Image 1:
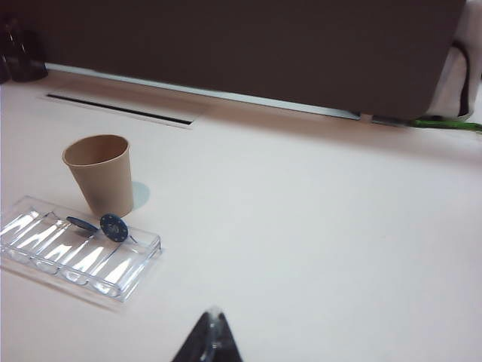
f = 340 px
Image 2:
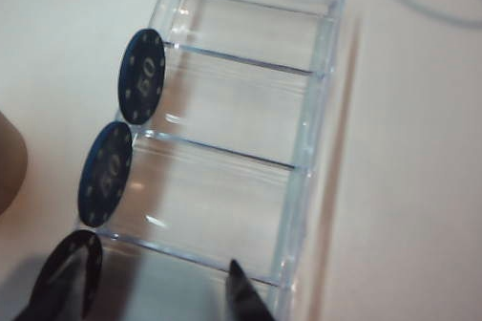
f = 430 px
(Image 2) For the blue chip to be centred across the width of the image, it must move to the right.
